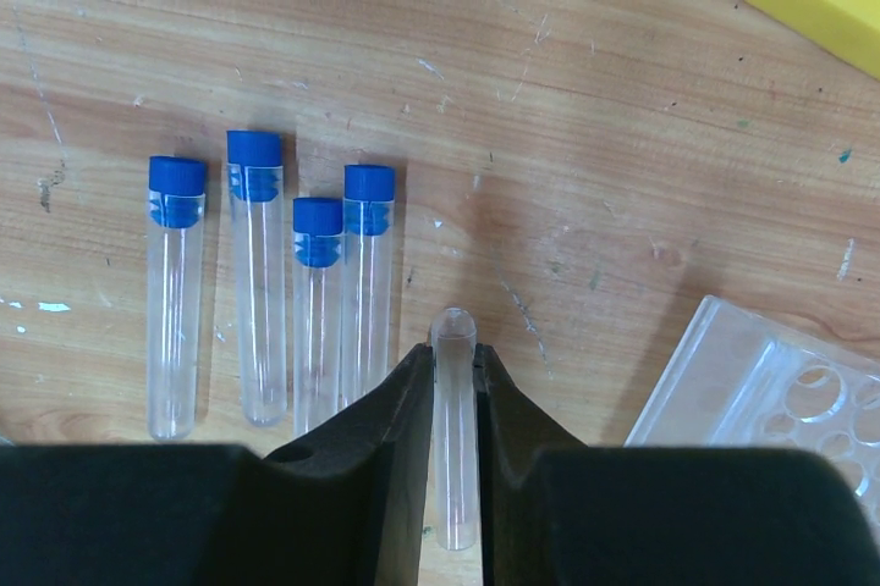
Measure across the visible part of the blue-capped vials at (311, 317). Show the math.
Physical span ≈ 1.3 cm
Endpoints: (293, 317), (340, 317)
Span in the image = 340 - 293 = 47 px
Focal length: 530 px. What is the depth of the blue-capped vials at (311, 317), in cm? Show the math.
Distance = focal length · physical span / span in the image = 530 · 1.3 / 47 = 14.7 cm
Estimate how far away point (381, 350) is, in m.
0.155
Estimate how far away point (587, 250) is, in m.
0.146
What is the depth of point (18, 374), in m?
0.158
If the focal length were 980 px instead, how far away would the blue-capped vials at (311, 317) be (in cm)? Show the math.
Distance = focal length · physical span / span in the image = 980 · 1.3 / 47 = 27.1 cm
